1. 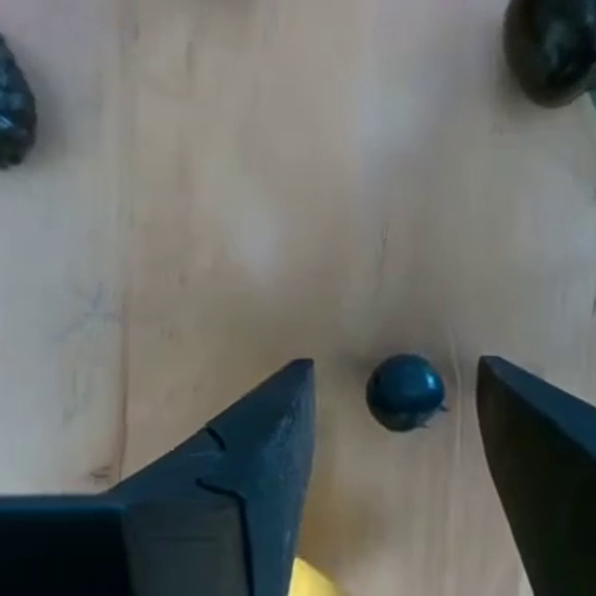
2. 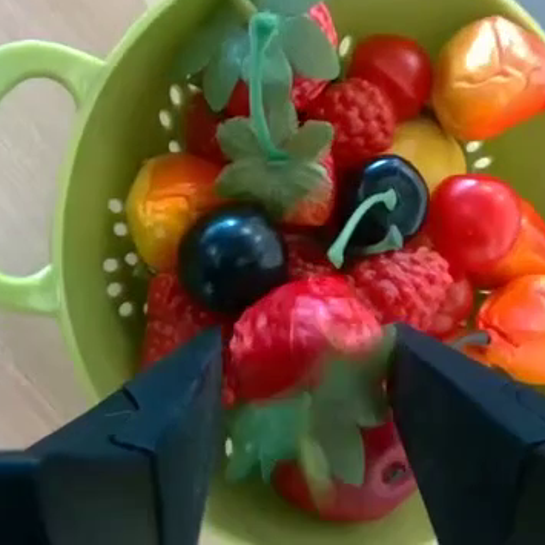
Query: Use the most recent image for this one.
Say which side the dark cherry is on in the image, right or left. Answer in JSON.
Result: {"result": "right"}
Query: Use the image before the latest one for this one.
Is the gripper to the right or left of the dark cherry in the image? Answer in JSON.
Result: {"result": "left"}
